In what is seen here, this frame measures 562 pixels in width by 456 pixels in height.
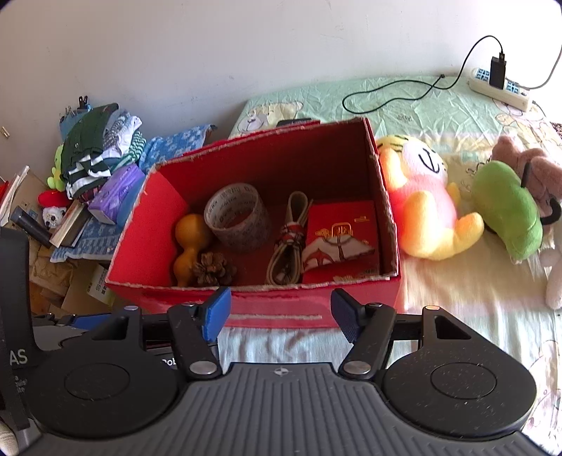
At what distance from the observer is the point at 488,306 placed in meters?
0.217

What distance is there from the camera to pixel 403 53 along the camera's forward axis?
477 mm

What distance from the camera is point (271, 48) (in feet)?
1.746

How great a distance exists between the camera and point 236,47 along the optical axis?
0.535m

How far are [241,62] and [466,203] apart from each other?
0.597 metres

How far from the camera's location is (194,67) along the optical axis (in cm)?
58.5

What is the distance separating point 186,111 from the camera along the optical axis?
0.713 m

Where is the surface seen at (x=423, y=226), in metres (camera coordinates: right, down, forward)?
(0.126, -0.001, 0.213)

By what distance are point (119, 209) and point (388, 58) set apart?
2.381 ft

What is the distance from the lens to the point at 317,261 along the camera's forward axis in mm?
255

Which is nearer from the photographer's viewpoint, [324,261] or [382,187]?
[382,187]

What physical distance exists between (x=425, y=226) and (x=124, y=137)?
725mm

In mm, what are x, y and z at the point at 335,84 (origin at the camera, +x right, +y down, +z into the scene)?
(129, -350, 567)

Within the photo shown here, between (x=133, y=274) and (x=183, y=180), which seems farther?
(x=183, y=180)

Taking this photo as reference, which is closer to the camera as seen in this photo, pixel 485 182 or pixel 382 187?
pixel 382 187

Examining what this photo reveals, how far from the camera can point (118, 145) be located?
1.907ft

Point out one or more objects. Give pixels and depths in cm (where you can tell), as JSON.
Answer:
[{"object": "red packet", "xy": [341, 242], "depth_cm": 25.5}, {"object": "bedsheet", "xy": [457, 281], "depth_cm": 24.8}, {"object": "tied beige cable", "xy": [290, 239]}, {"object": "orange gourd", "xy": [190, 242], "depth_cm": 34.8}, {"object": "red cardboard box", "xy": [267, 309], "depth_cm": 21.4}, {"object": "power strip", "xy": [499, 88]}]

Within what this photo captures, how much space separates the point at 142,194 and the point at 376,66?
0.582m
